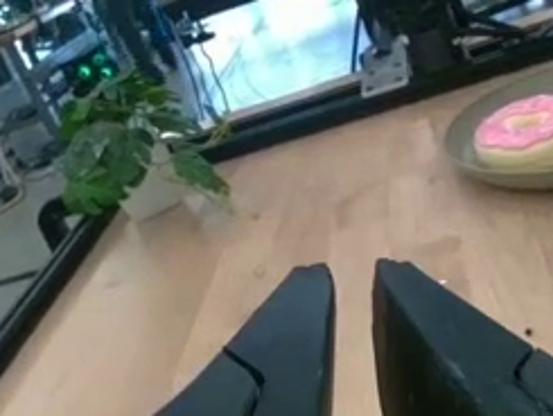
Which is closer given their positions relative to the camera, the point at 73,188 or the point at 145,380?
the point at 145,380

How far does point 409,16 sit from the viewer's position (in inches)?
27.13

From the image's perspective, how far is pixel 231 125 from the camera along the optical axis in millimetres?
757

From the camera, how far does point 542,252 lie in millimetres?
409

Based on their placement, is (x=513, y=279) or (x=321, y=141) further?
(x=321, y=141)

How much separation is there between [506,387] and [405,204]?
0.454 meters

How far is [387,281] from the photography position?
9.8 centimetres

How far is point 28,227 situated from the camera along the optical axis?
3052 mm

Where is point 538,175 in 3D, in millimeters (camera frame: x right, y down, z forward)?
(162, -21, 451)

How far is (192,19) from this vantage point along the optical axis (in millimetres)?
1132

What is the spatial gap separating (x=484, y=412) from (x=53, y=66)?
391.7 centimetres

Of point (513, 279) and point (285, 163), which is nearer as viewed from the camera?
point (513, 279)

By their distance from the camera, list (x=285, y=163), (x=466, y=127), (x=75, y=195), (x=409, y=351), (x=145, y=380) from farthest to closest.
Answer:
1. (x=285, y=163)
2. (x=75, y=195)
3. (x=466, y=127)
4. (x=145, y=380)
5. (x=409, y=351)

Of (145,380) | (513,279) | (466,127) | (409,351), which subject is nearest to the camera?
(409,351)

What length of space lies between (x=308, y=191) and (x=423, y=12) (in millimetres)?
221

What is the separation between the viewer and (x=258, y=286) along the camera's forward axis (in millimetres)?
494

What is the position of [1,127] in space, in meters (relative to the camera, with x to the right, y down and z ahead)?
(-1.410, -0.414, 3.716)

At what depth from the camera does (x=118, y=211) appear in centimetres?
71.7

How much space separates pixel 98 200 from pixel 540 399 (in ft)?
1.906

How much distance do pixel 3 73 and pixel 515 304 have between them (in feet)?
12.464

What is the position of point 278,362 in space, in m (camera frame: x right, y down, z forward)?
(0.000, 0.015, 0.074)

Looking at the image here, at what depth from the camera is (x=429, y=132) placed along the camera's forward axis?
613mm
